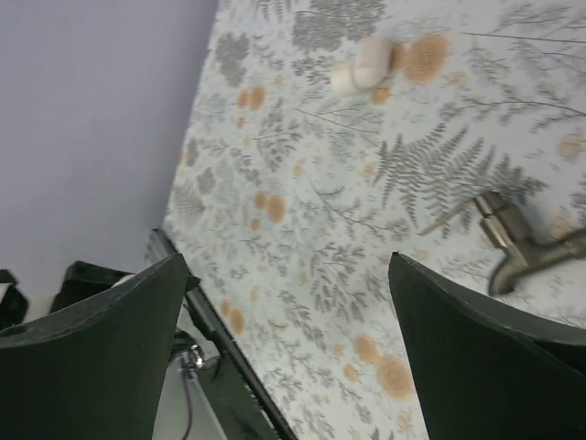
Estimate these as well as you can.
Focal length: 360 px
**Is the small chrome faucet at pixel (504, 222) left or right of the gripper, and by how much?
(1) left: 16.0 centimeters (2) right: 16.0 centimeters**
2

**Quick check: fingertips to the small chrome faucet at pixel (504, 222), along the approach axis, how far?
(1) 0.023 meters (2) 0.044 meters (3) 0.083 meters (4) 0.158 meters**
3

